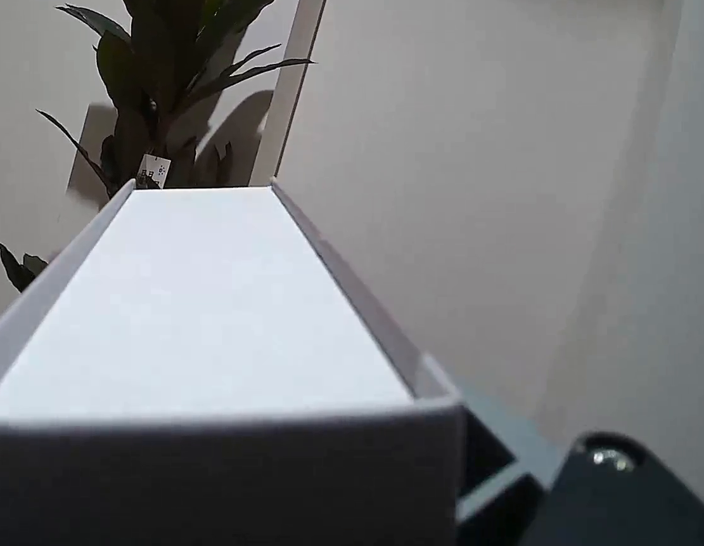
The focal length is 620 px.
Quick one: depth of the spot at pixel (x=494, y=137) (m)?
1.515

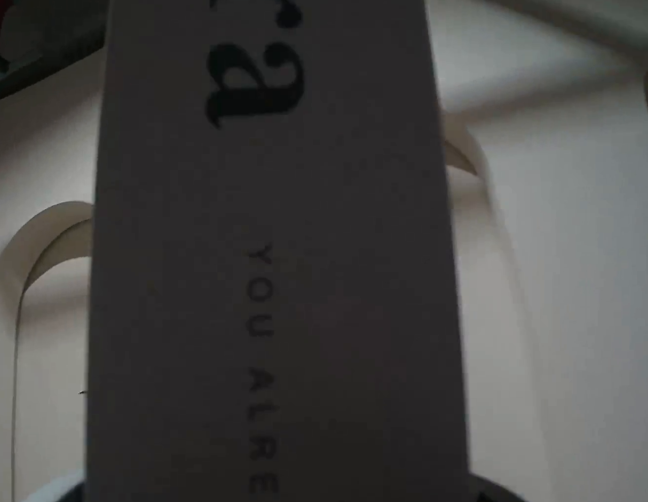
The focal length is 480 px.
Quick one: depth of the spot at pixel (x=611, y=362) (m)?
1.183

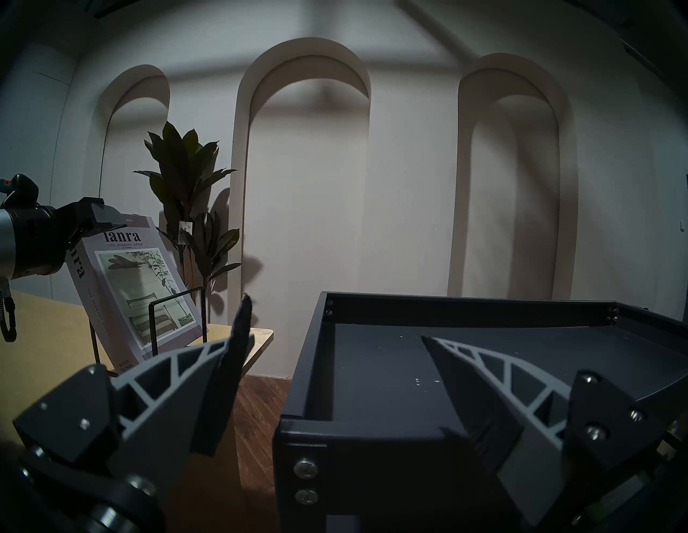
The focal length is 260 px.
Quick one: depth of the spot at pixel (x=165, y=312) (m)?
0.365

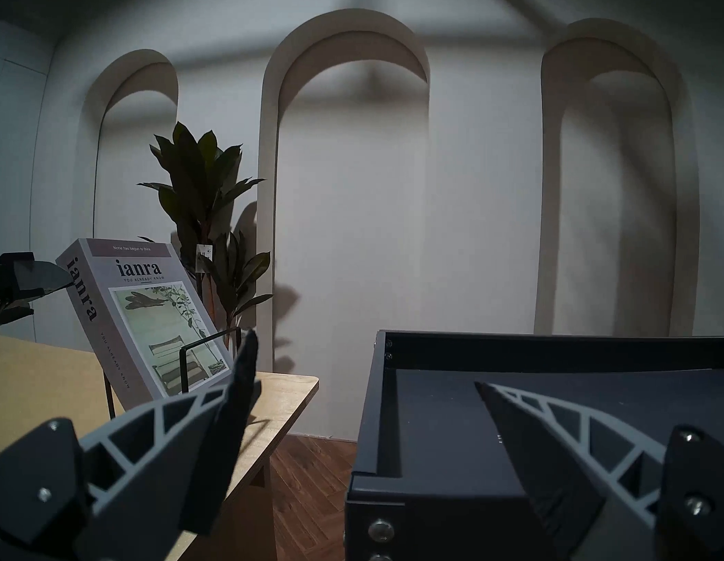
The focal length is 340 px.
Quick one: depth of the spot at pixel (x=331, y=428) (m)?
1.772

